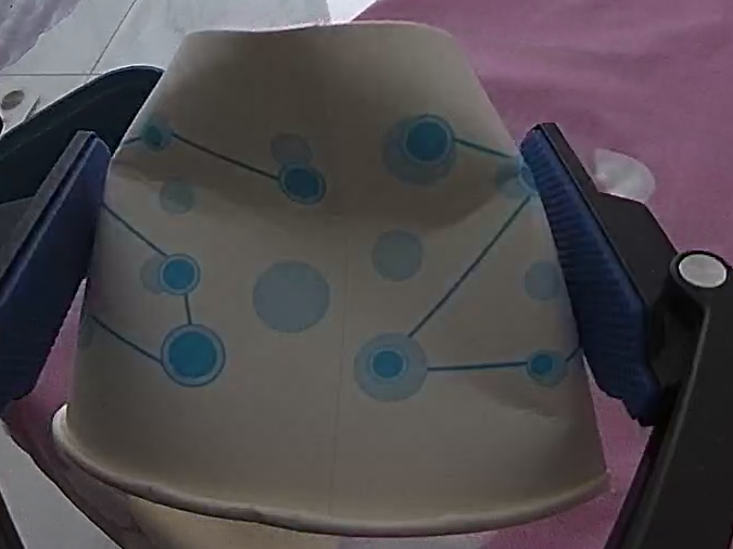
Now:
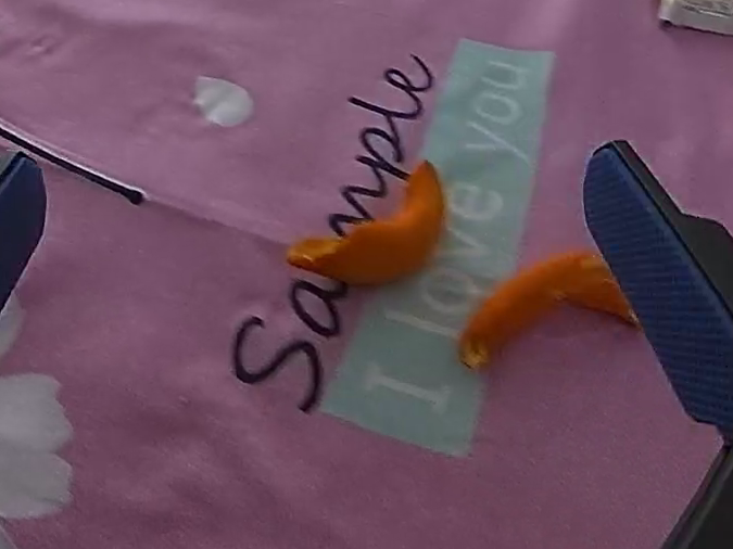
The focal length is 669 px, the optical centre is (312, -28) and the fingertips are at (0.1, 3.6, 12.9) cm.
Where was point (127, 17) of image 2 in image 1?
[510, 76]
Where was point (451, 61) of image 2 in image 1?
out of view
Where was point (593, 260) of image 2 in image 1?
out of view
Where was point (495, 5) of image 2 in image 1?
out of view
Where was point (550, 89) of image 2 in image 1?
out of view
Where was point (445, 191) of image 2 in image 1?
out of view
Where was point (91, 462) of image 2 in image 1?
out of view
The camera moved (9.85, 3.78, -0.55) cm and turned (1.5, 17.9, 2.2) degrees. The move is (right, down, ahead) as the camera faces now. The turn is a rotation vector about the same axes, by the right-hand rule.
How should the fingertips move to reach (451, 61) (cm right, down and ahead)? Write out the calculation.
In image 1: out of view, so can't triangulate
Depth by eye ≈ 32.1 cm
Right of the camera ≈ 6.8 cm
Down from the camera ≈ 4.4 cm
Offset = (right, down, depth) − fingertips = (6.8, 4.4, 32.1) − (0.1, 3.6, 12.9) = (6.7, 0.8, 19.2) cm
Would closing now pinch that exact spot? no
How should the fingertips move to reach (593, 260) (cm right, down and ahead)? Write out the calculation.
In image 1: out of view, so can't triangulate
Depth by eye ≈ 20.4 cm
Right of the camera ≈ 9.9 cm
Down from the camera ≈ 10.1 cm
Offset = (right, down, depth) − fingertips = (9.9, 10.1, 20.4) − (0.1, 3.6, 12.9) = (9.8, 6.5, 7.5) cm
Would closing now pinch that exact spot? no
